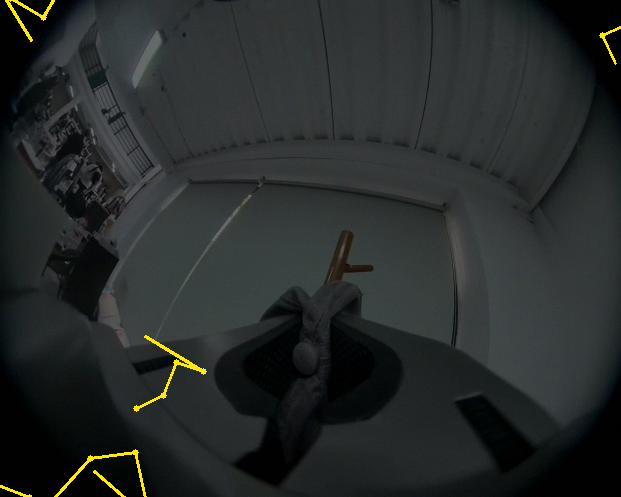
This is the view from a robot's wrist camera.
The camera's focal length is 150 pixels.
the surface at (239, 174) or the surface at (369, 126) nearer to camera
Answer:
surface at (369, 126)
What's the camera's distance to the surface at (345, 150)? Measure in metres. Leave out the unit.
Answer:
1.143
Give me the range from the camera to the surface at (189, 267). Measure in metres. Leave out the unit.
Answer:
1.008
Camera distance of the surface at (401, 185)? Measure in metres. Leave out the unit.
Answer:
1.040
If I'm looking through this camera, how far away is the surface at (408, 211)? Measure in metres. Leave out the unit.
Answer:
1.019
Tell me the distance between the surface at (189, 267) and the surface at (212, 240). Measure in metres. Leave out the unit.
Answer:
0.300
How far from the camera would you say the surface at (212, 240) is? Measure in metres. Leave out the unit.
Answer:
1.144
